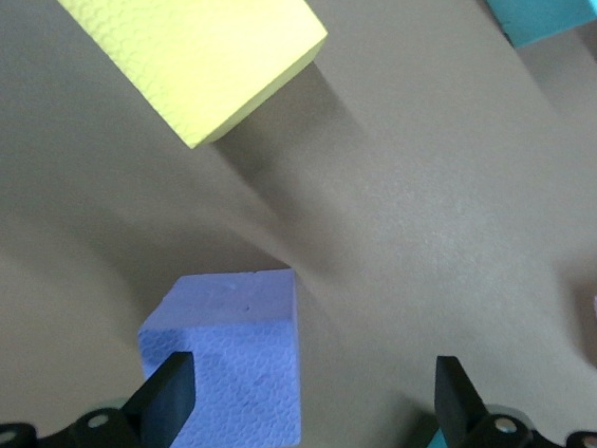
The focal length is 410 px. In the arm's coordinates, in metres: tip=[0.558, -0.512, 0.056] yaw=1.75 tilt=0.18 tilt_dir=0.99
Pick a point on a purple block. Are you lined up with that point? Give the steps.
Purple block: at (234, 319)
Where the gripper would land: (307, 311)
Offset right in the image ≈ -0.031 m
Offset up in the image ≈ 0.025 m
Image right, in the arm's axes = (cos(yaw), sin(yaw)) = (cos(1.75), sin(1.75)) = (-0.178, 0.984)
Image up, in the arm's axes = (-sin(yaw), cos(yaw)) = (-0.984, -0.178)
Move = offset right * image right + offset up * image up = -0.031 * (-0.178, 0.984) + 0.025 * (-0.984, -0.178) = (-0.019, -0.035) m
Goal = tip + move = (0.558, -0.512) + (-0.019, -0.035) = (0.539, -0.547) m
Distance to move = sqrt((-0.019)^2 + (-0.035)^2) = 0.040 m
Lined up (within 0.02 m)? 0.040 >= 0.02, so no
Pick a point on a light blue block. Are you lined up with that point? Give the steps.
Light blue block: at (539, 0)
Where the gripper would land: (307, 311)
Offset right in the image ≈ 0.099 m
Offset up in the image ≈ 0.148 m
Image right, in the arm's axes = (cos(yaw), sin(yaw)) = (cos(1.75), sin(1.75)) = (-0.178, 0.984)
Image up, in the arm's axes = (-sin(yaw), cos(yaw)) = (-0.984, -0.178)
Move = offset right * image right + offset up * image up = 0.099 * (-0.178, 0.984) + 0.148 * (-0.984, -0.178) = (-0.163, 0.071) m
Goal = tip + move = (0.558, -0.512) + (-0.163, 0.071) = (0.395, -0.441) m
Distance to move = sqrt((-0.163)^2 + 0.071^2) = 0.178 m
Lined up (within 0.02 m)? 0.178 >= 0.02, so no
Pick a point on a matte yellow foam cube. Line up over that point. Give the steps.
Matte yellow foam cube: at (207, 37)
Where the gripper would land: (307, 311)
Offset right in the image ≈ -0.031 m
Offset up in the image ≈ 0.126 m
Image right, in the arm's axes = (cos(yaw), sin(yaw)) = (cos(1.75), sin(1.75)) = (-0.178, 0.984)
Image up, in the arm's axes = (-sin(yaw), cos(yaw)) = (-0.984, -0.178)
Move = offset right * image right + offset up * image up = -0.031 * (-0.178, 0.984) + 0.126 * (-0.984, -0.178) = (-0.118, -0.053) m
Goal = tip + move = (0.558, -0.512) + (-0.118, -0.053) = (0.440, -0.565) m
Distance to move = sqrt((-0.118)^2 + (-0.053)^2) = 0.129 m
Lined up already (within 0.02 m)? 0.129 >= 0.02, so no
